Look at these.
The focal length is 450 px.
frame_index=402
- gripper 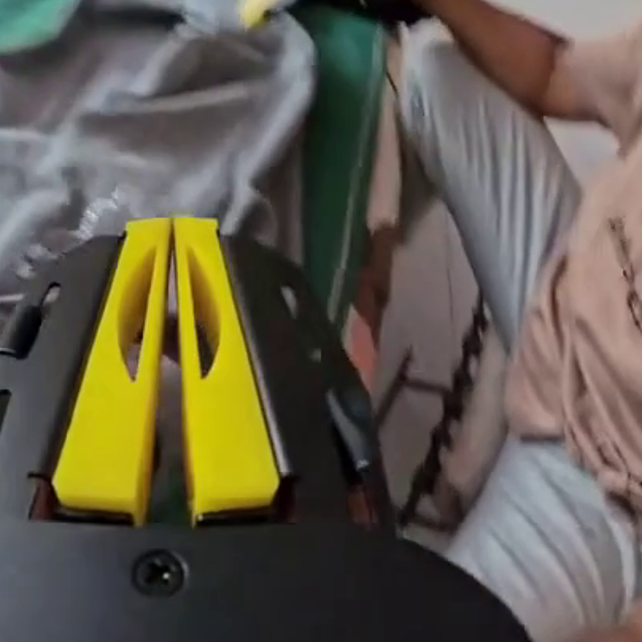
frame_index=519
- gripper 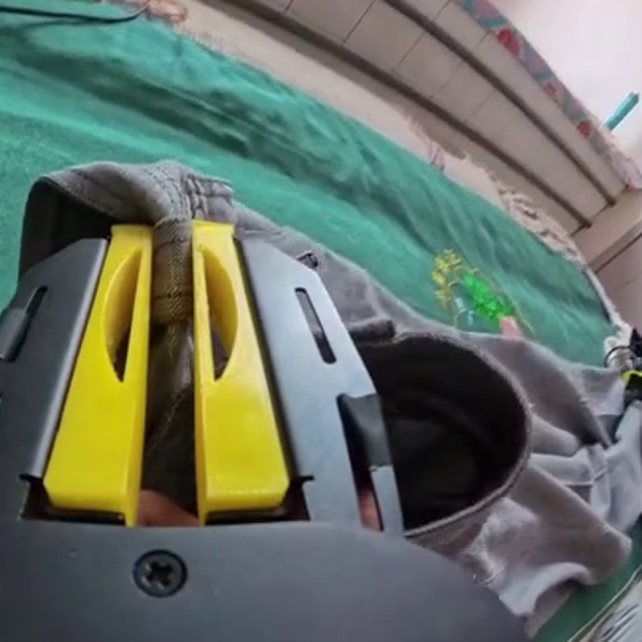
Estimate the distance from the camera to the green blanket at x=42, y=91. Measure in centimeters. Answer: 38
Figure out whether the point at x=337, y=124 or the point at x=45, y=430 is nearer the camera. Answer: point at x=45, y=430
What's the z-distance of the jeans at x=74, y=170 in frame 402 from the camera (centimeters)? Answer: 36
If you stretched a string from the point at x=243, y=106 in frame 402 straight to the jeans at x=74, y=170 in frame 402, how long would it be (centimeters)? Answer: 23
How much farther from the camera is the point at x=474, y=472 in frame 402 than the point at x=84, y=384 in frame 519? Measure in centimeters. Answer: 54
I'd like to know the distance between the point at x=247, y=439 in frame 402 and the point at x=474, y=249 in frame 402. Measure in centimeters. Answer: 65
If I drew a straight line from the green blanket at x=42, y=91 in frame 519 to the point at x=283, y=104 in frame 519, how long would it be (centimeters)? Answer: 37
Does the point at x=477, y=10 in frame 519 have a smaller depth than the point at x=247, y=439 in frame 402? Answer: no
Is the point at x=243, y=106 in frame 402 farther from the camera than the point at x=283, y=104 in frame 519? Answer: no
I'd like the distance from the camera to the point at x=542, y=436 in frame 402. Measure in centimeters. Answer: 50
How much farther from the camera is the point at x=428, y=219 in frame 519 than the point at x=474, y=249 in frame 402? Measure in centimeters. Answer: 12
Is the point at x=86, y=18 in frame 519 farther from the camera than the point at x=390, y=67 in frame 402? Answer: no
